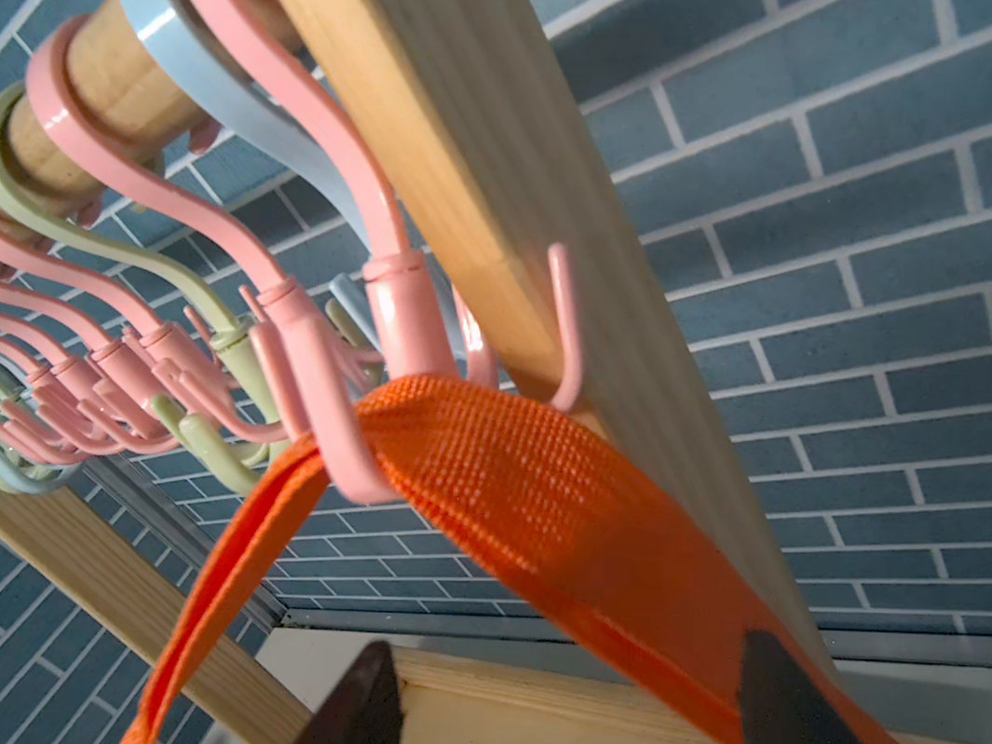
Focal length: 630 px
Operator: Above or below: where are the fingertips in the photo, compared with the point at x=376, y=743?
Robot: above
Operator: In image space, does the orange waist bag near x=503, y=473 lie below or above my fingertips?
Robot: above
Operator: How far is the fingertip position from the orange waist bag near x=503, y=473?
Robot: roughly 2.7cm
